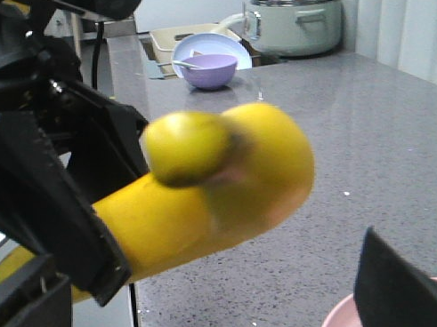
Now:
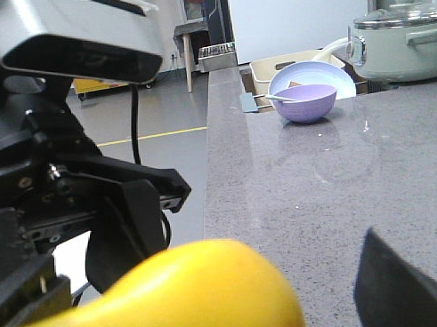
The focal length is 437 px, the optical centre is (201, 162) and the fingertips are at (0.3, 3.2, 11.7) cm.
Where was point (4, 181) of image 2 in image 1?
[11, 92]
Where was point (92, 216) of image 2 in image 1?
[74, 136]
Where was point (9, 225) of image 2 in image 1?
[30, 125]
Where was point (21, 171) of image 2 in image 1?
[26, 85]
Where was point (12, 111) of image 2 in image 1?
[8, 32]
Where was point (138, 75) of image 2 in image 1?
[118, 12]
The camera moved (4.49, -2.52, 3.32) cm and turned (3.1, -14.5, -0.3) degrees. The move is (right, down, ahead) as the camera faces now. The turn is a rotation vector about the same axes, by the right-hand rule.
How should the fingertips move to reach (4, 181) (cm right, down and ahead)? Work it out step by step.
Same point in image 1: (11, 92)
Lens distortion: small
Corrected for the turn = (11, 92) rotated by (-3.1, 14.5, 0.3) degrees = (133, 120)
Shift in x = 133 - 4 = 129 px
Pixels from centre = 133 - 201 = -68 px
Depth = (focal length * move right - pixels from centre * move ahead) / shift = (437 * 4.49 - (-68) * 3.32) / 129 = (1962.13 - (-225.76)) / 129 = 2187.89 / 129 = 17.0 cm
Right of the camera = (x - centre x) * depth / focal length = (4 - 201) * 17.0 / 437 = -7.7 cm
Down from the camera = (y - centre y) * depth / focal length = (181 - 162) * 17.0 / 437 = 0.7 cm
From the fingertips = (right, down, depth) - fingertips = (-7.7, 0.7, 17.0) - (0.3, 3.2, 11.7) = (-8.0, -2.5, 5.3) cm
Between the fingers? no
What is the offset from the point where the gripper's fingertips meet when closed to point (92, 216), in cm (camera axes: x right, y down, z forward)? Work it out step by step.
Same point in image 1: (74, 136)
Lens distortion: small
Corrected for the turn = (74, 136) rotated by (-3.1, 14.5, 0.3) degrees = (188, 160)
Shift in x = 188 - 92 = 96 px
Pixels from centre = 188 - 201 = -13 px
Depth = (focal length * move right - pixels from centre * move ahead) / shift = (437 * 4.49 - (-13) * 3.32) / 96 = (1962.13 - (-43.16)) / 96 = 2005.29 / 96 = 20.9 cm
Right of the camera = (x - centre x) * depth / focal length = (92 - 201) * 20.9 / 437 = -5.2 cm
Down from the camera = (y - centre y) * depth / focal length = (216 - 162) * 20.9 / 437 = 2.6 cm
From the fingertips = (right, down, depth) - fingertips = (-5.2, 2.6, 20.9) - (0.3, 3.2, 11.7) = (-5.5, -0.6, 9.2) cm
Between the fingers? no
